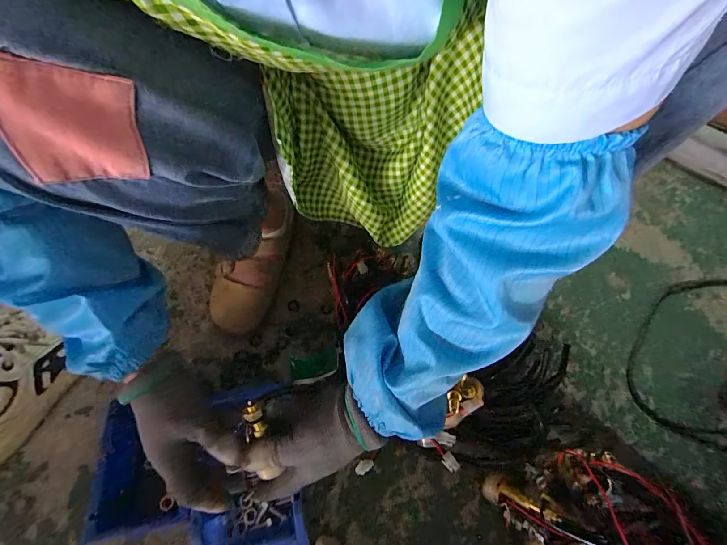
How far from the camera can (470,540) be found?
0.414 m

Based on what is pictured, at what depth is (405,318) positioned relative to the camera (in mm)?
264

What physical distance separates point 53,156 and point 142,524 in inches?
16.55

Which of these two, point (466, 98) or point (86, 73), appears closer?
point (86, 73)

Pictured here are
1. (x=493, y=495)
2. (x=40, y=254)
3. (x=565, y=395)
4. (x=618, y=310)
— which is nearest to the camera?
(x=40, y=254)

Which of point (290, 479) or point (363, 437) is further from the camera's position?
point (290, 479)

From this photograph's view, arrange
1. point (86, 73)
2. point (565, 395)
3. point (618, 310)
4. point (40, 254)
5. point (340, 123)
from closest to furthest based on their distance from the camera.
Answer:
point (86, 73), point (40, 254), point (340, 123), point (565, 395), point (618, 310)

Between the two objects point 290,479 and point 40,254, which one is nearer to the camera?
point 40,254

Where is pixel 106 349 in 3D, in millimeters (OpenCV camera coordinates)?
(-206, 62, 274)

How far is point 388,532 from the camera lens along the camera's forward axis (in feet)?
1.369

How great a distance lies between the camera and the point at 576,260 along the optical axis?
0.202m

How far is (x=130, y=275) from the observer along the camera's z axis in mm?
336

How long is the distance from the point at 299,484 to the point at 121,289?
24.6 cm

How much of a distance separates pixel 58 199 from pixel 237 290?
32.0cm

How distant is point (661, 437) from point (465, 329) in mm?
466

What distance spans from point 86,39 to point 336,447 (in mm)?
305

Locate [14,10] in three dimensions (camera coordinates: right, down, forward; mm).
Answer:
(-145, -109, 142)

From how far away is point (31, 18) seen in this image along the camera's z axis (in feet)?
0.479

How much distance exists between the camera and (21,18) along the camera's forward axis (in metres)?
0.144

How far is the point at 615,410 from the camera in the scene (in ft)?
1.619

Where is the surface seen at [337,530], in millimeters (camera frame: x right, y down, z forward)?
(-32, 313, 412)

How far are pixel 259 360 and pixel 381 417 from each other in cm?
30.0

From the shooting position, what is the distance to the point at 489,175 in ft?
0.633
